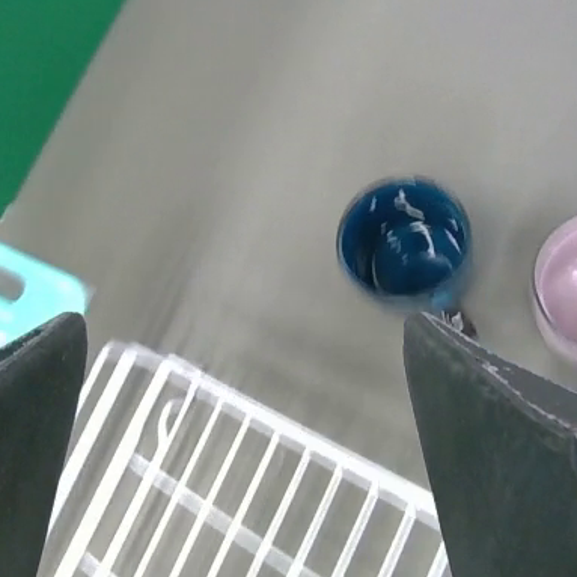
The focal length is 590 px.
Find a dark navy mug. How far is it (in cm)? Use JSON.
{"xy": [404, 231], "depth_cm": 45.2}
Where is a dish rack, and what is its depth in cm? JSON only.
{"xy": [196, 494], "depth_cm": 48.2}
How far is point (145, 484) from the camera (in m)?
0.501
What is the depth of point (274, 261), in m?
0.519
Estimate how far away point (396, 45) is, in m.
0.536
